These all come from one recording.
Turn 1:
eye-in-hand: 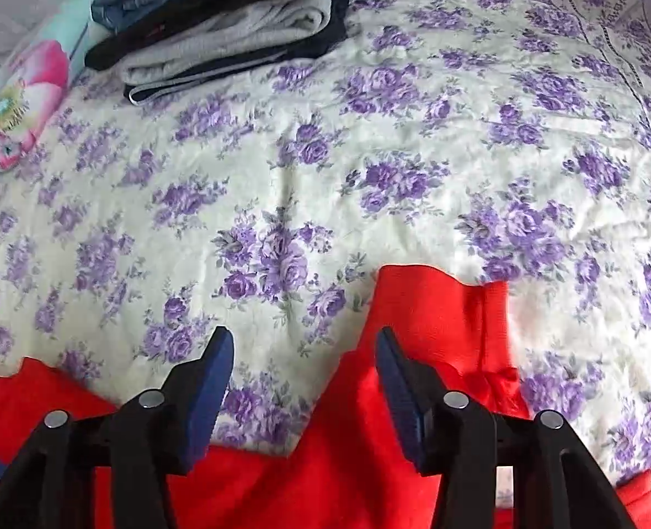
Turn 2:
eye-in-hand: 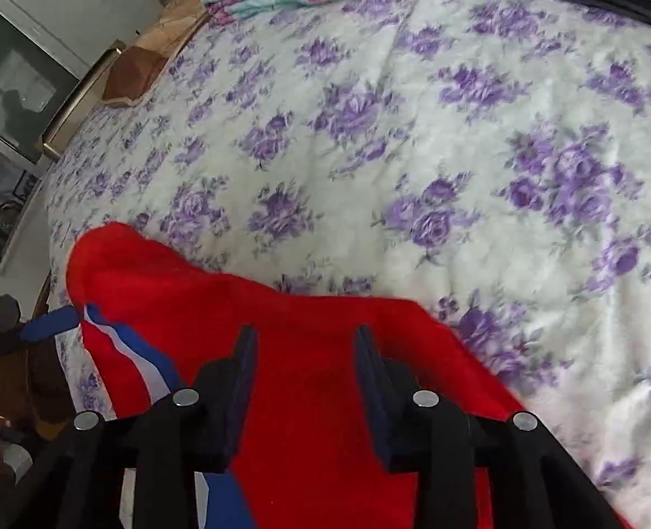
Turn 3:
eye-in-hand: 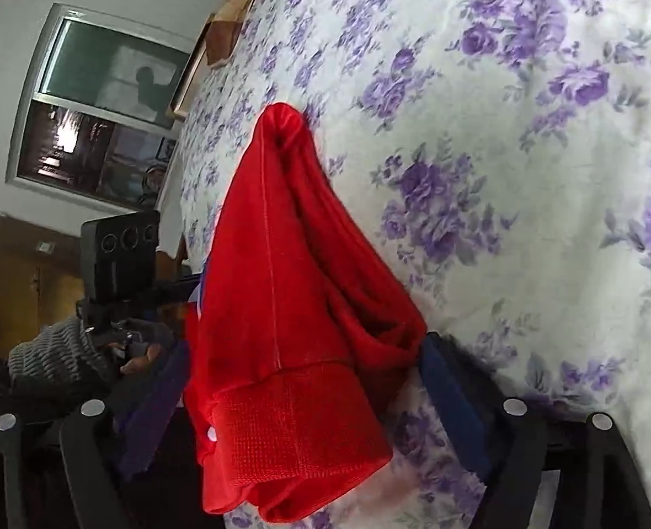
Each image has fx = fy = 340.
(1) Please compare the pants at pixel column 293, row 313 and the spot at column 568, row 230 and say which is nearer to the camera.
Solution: The spot at column 568, row 230
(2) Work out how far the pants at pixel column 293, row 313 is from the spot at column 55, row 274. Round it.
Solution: 211 cm
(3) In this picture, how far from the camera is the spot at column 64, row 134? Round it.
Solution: 168 cm
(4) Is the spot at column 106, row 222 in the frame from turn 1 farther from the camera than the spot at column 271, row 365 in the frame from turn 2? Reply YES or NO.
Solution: YES
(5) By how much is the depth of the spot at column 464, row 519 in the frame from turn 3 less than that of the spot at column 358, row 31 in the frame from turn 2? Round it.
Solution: 19 cm
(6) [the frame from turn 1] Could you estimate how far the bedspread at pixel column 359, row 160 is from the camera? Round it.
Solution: 22 cm
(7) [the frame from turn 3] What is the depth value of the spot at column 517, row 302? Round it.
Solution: 9 cm
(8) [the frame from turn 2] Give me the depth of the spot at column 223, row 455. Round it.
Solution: 7 cm
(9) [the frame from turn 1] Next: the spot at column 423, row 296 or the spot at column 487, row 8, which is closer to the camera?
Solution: The spot at column 423, row 296
